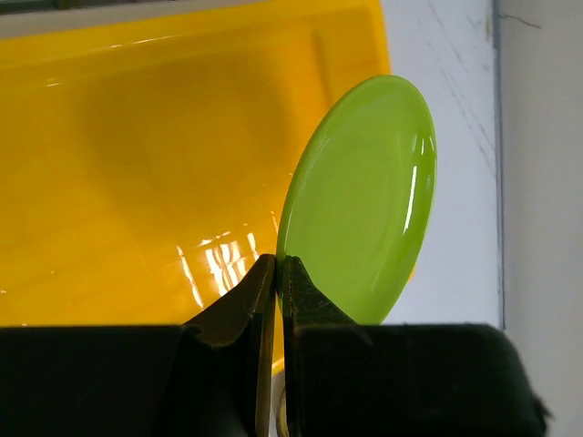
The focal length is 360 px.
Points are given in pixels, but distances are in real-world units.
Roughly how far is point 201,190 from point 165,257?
0.187ft

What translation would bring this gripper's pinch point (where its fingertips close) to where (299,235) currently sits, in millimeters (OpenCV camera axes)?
(8, -11, 8)

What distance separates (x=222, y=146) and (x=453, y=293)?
0.39m

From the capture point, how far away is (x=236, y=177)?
28.5 cm

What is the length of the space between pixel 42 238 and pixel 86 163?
0.06 meters

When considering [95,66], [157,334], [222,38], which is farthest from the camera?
[222,38]

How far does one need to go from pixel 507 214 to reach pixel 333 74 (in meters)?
0.40

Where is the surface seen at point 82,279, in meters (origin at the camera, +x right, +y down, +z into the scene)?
(-0.144, 0.038, 0.240)

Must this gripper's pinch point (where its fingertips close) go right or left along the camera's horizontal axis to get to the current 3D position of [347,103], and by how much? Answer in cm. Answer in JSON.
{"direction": "right", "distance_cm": 2.8}

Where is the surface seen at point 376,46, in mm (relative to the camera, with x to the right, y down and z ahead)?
(60, -129, 258)

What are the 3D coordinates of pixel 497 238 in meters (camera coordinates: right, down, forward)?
(0.307, 0.022, 0.533)

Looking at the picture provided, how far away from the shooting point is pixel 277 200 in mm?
309

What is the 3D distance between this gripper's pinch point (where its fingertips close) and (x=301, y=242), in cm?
1.6

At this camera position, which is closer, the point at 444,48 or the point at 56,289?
the point at 56,289

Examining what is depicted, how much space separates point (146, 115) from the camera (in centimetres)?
24.1

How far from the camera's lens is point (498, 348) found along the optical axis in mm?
33

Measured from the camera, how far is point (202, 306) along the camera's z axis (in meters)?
0.29

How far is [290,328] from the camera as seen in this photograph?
7.6cm

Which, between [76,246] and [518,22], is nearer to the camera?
[76,246]

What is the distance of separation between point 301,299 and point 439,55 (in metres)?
0.39

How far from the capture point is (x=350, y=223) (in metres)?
0.18

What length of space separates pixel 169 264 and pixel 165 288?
0.062 feet

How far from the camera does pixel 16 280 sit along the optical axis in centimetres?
22.0

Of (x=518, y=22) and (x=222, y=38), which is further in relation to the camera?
(x=518, y=22)

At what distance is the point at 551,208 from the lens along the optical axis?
0.48 meters

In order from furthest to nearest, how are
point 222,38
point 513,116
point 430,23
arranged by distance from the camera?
1. point 513,116
2. point 430,23
3. point 222,38

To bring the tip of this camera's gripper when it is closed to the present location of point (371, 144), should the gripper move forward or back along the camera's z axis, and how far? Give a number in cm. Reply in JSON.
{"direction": "forward", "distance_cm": 2.5}
